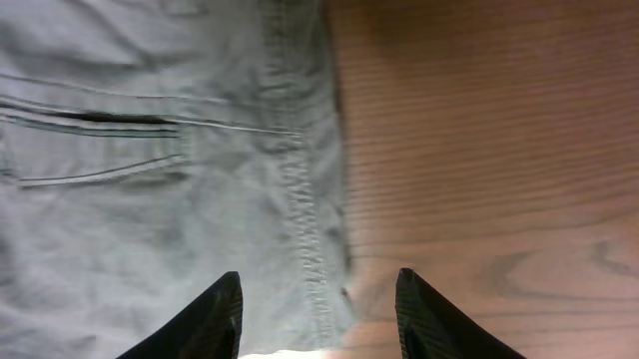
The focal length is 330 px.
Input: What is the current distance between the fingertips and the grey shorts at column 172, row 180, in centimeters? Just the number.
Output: 11.9
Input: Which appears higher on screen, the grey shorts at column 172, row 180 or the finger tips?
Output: the grey shorts at column 172, row 180
